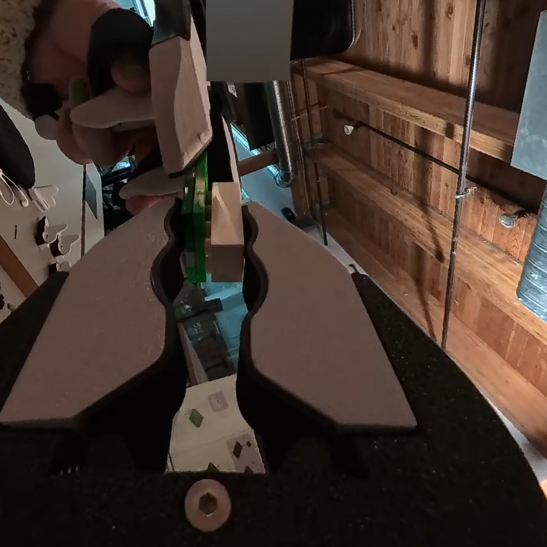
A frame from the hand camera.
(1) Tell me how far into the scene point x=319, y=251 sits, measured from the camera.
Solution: 0.3 feet
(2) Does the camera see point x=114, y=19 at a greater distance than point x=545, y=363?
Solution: no
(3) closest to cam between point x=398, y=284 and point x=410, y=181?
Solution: point x=410, y=181
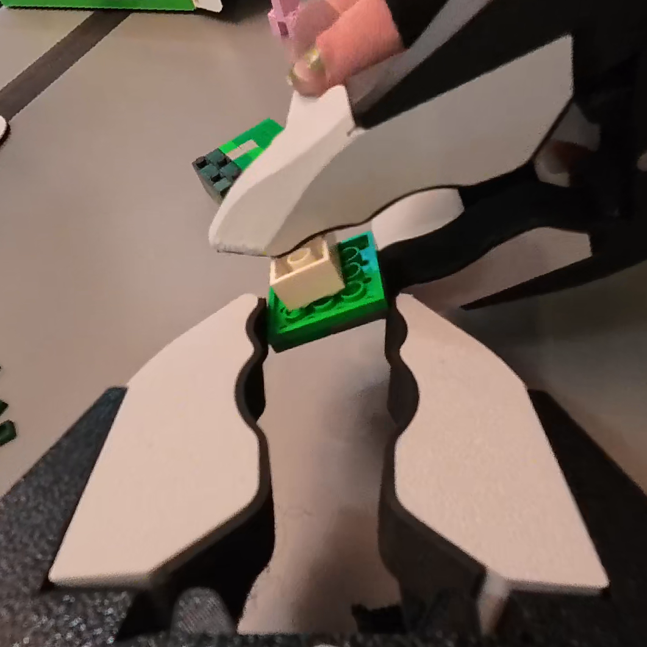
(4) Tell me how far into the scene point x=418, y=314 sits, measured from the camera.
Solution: 0.4 feet
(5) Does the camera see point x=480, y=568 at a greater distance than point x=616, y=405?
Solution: no
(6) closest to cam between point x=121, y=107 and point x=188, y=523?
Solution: point x=188, y=523
